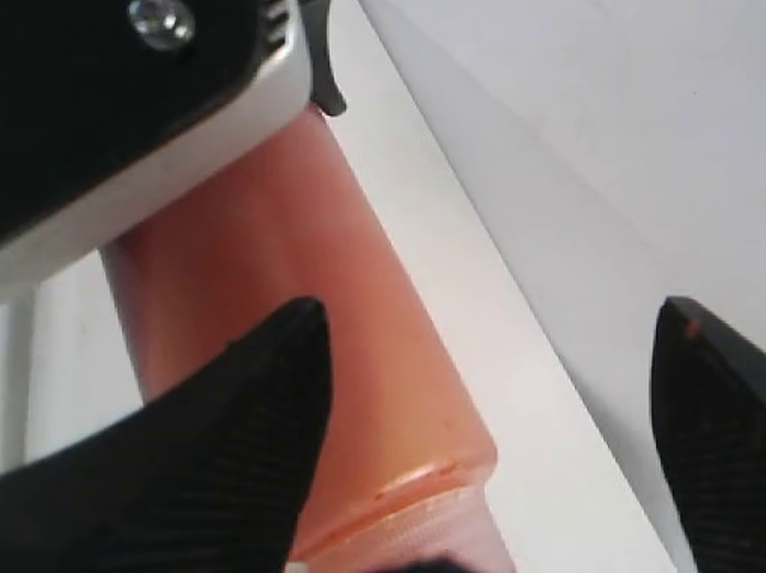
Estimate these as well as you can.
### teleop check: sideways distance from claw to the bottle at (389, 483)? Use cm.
1.5 centimeters left.

